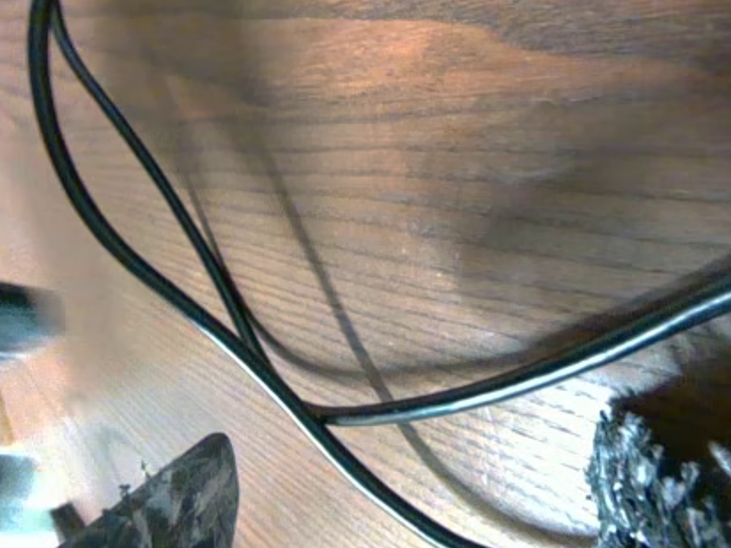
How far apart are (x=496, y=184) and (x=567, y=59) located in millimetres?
23

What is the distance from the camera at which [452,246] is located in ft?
0.360

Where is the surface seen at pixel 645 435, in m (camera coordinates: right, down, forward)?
(0.042, 0.025, 0.084)

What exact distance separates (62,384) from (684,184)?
0.494 meters

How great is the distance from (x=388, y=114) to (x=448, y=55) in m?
0.019

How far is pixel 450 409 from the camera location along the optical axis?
119 millimetres

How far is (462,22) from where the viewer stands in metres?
0.095

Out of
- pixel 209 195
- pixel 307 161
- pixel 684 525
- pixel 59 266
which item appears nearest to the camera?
pixel 684 525

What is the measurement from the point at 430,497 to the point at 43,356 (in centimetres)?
46.0

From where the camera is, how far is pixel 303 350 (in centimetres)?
16.3

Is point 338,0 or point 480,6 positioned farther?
point 338,0

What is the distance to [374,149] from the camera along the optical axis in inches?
4.70

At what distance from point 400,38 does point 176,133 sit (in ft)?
0.350

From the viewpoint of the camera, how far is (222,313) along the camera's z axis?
0.649 feet

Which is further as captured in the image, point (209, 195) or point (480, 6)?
point (209, 195)

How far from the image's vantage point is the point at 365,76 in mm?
116

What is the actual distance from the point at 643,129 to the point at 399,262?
5.8 cm

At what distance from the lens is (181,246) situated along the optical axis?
0.687ft

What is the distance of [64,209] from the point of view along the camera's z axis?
31.9 centimetres

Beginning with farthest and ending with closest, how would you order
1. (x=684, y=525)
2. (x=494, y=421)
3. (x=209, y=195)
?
(x=209, y=195) → (x=494, y=421) → (x=684, y=525)

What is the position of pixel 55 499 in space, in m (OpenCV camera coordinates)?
(-0.368, 0.270, 0.702)

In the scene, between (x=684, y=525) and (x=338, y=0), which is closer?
(x=684, y=525)

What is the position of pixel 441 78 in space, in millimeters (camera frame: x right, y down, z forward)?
(14, -35, 101)
